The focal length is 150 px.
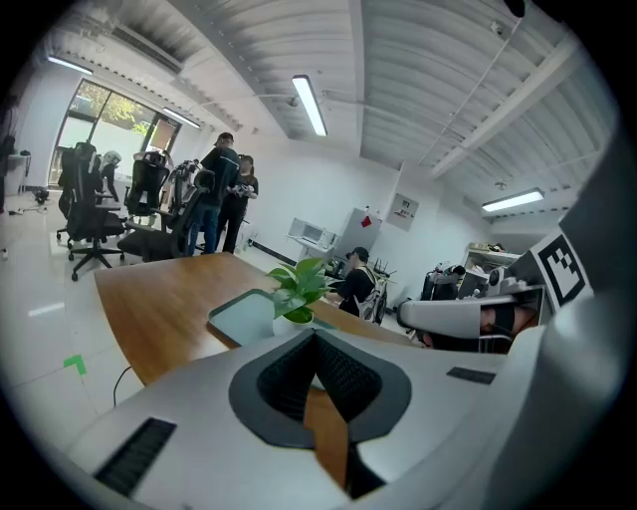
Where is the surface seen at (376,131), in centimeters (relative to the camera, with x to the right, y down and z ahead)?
(108.2, -212.3, 214.1)

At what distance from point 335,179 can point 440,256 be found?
8.944ft

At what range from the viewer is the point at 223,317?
13.28 inches

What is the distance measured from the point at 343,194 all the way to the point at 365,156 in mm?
1015

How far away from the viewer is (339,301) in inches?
58.54

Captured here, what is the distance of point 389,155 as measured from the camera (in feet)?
8.702

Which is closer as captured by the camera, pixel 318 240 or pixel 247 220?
pixel 318 240

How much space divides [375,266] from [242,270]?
2576 mm

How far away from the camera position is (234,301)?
0.403 metres

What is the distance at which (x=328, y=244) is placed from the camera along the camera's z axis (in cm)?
234.9

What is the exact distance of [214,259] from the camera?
0.607m

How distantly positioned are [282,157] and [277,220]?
1548 millimetres

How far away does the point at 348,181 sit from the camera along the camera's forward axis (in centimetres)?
298.7

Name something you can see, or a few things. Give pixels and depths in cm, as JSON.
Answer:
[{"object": "plant", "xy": [298, 290], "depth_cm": 34.0}]

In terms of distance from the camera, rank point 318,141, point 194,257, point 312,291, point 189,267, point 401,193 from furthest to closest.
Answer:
1. point 318,141
2. point 401,193
3. point 194,257
4. point 189,267
5. point 312,291

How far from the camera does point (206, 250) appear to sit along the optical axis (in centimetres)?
169.2

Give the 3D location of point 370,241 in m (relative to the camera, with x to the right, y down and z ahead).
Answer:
(0.922, -0.172, 2.426)

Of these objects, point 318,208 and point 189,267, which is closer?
point 189,267
